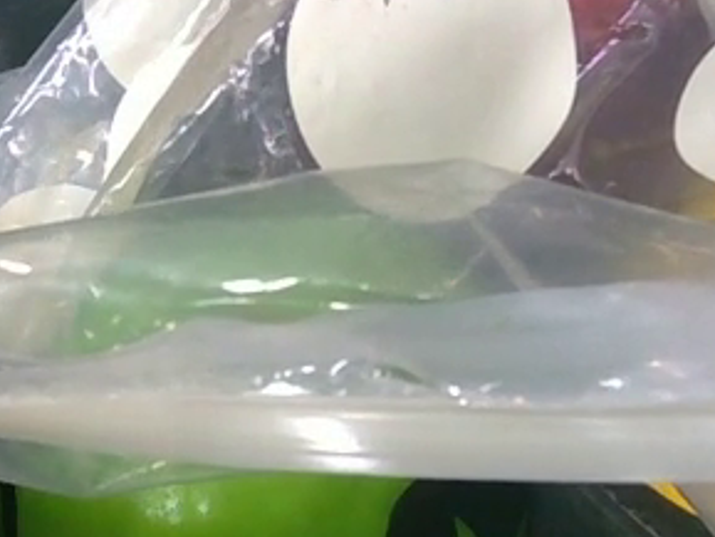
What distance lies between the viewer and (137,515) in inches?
4.08

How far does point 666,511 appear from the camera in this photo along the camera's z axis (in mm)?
111

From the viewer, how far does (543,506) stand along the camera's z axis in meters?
0.134

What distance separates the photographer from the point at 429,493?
0.109 meters

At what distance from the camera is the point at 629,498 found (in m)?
0.115

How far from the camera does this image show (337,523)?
0.346 ft

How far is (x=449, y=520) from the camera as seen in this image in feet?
0.366

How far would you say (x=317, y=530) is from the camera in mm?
105
